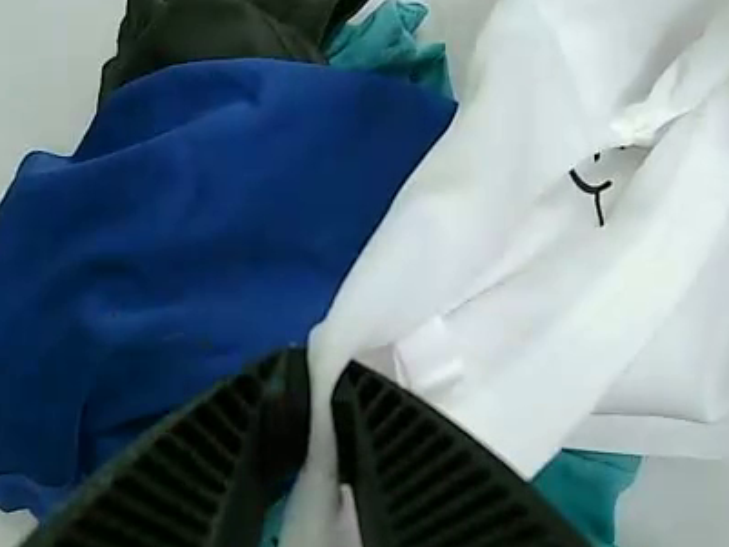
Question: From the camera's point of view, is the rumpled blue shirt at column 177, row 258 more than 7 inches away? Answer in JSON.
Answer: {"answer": true}

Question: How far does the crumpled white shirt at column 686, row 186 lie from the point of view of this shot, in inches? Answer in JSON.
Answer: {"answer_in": 9.5}

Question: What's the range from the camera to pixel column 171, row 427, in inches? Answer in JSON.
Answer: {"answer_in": 4.3}

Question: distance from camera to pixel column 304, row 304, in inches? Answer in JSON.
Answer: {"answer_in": 11.1}

